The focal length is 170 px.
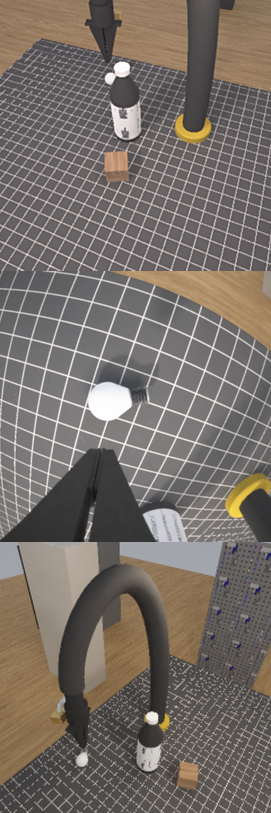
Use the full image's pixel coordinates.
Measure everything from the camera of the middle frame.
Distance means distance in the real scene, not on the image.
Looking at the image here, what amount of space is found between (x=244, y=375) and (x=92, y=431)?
0.191 meters

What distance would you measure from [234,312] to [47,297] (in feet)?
3.817

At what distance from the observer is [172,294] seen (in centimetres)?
15.3

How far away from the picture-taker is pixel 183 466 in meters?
0.210

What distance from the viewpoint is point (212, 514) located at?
0.247 m

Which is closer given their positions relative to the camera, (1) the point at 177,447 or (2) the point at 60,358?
(2) the point at 60,358

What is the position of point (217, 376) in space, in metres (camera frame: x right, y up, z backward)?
(0.092, 0.033, -0.180)

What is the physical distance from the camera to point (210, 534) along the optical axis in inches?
10.61

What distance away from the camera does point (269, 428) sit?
20.6cm

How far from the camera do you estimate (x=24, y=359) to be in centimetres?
16.0

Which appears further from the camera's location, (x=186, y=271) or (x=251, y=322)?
(x=251, y=322)

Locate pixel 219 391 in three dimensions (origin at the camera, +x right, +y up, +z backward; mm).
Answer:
(97, 17, -185)

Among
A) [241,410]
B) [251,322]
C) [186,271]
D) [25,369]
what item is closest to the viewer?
[25,369]

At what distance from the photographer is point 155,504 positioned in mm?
220

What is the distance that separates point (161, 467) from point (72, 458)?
0.363 feet

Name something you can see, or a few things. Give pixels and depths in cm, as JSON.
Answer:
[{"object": "bulb", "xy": [114, 400], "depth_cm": 14.6}]

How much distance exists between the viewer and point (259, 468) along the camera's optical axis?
0.227 m

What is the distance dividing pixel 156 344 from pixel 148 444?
0.362 feet
